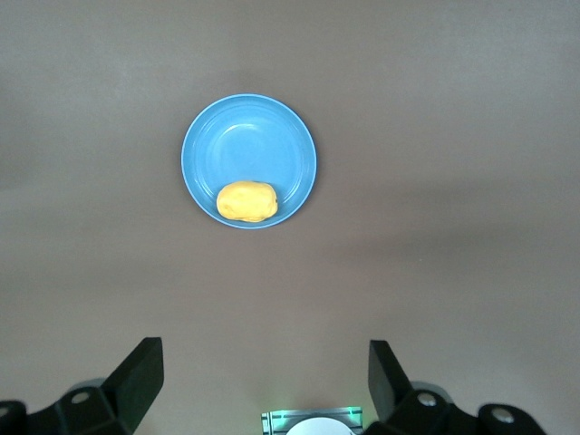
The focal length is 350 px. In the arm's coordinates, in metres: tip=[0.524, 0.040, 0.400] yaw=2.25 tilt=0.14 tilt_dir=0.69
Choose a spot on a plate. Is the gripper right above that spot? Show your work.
Plate: at (249, 136)
Where the gripper would land: (281, 192)
Offset right in the image: about -0.045 m
Offset up in the image: about 0.085 m
Image right, in the arm's axes = (cos(yaw), sin(yaw)) = (cos(2.25), sin(2.25)) = (-0.628, 0.778)
Image up, in the arm's axes = (-sin(yaw), cos(yaw)) = (-0.778, -0.628)
Move = offset right * image right + offset up * image up = -0.045 * (-0.628, 0.778) + 0.085 * (-0.778, -0.628) = (-0.038, -0.088) m
Target = tip + move = (0.524, 0.040) + (-0.038, -0.088) = (0.486, -0.048) m
Distance to move = sqrt((-0.038)^2 + (-0.088)^2) = 0.096 m
Lined up (within 0.02 m)? 0.096 >= 0.02, so no
